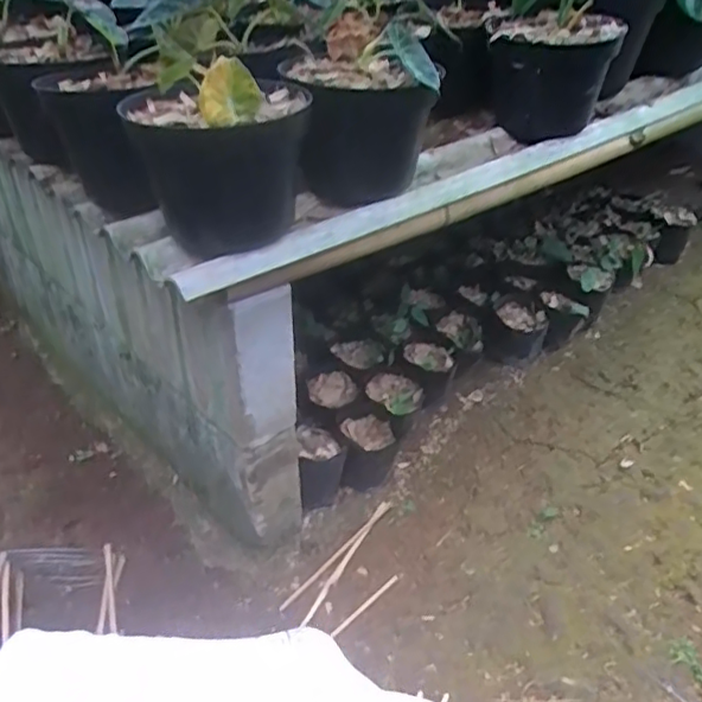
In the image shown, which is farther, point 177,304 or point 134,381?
point 134,381

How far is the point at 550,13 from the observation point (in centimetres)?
86.8

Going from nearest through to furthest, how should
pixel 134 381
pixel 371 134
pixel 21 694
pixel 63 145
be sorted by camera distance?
pixel 21 694, pixel 371 134, pixel 63 145, pixel 134 381

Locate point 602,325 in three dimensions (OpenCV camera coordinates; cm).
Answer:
(47.1, -4.8, 123.8)

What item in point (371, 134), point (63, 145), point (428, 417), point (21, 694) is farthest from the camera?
point (428, 417)

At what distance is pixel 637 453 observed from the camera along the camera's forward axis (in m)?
1.017

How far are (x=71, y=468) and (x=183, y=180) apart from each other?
58.6 centimetres

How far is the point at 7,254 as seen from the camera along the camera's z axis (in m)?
1.178

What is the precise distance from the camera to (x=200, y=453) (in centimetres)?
86.9

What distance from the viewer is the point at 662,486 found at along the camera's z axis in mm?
966

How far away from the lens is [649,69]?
97.5cm

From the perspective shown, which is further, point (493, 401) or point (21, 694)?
point (493, 401)

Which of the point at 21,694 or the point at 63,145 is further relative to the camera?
the point at 63,145

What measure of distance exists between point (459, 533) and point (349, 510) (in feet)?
0.513

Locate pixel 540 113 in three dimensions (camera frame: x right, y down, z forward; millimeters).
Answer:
(236, -297, 828)

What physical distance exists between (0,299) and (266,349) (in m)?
0.860

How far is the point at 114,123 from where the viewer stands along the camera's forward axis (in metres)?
0.616

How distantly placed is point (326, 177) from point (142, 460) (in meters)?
0.550

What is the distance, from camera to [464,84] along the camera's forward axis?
2.936 feet

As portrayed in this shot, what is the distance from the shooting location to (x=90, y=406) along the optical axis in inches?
43.15

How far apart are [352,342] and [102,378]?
40.5 centimetres

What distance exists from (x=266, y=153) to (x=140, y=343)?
15.80 inches

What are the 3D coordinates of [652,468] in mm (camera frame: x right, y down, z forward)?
(452, 177, 992)
